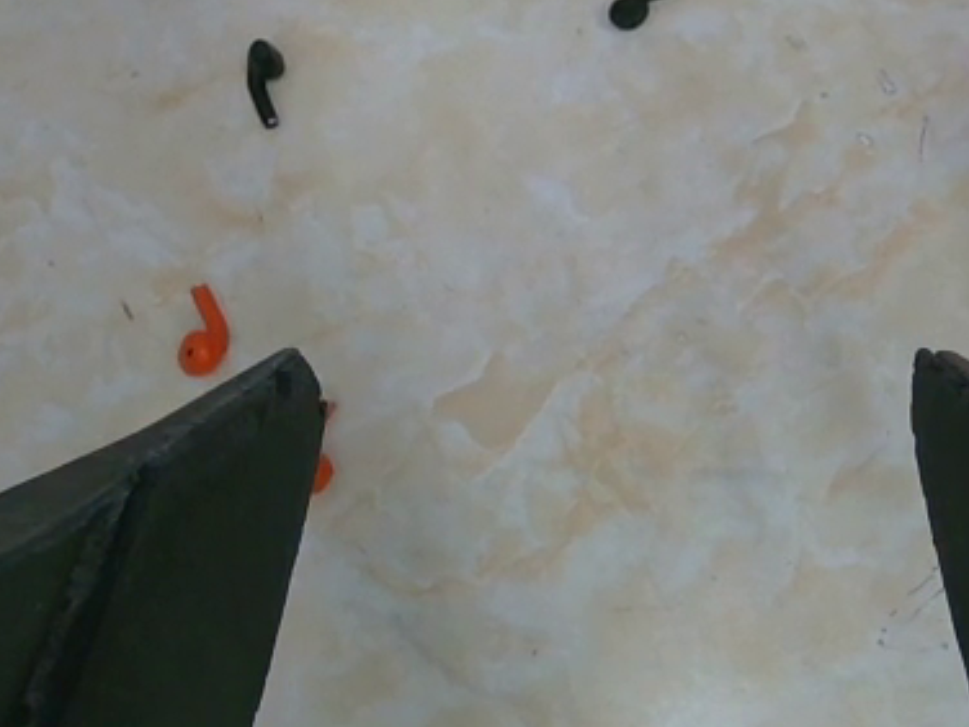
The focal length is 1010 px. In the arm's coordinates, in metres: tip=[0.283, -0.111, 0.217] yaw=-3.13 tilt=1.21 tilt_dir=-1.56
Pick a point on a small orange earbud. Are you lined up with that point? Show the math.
Small orange earbud: at (199, 349)
Where the gripper would land if lowered vertically: (622, 502)
Gap right in the image ≈ -0.145 m
Gap up in the image ≈ 0.050 m
Image right, in the arm's axes = (cos(yaw), sin(yaw)) = (cos(-3.13), sin(-3.13)) = (-1.000, -0.012)
Image up, in the arm's axes = (-sin(yaw), cos(yaw)) = (0.012, -1.000)
Move = gap right × image right + gap up × image up = -0.145 × (-1.000, -0.012) + 0.050 × (0.012, -1.000) = (0.146, -0.048) m
Target = tip + move = (0.283, -0.111) + (0.146, -0.048) = (0.429, -0.159) m
Distance to move = √(0.146² + (-0.048)²) = 0.154 m
Lined up (within 0.02 m)? 0.154 ≥ 0.02, so no
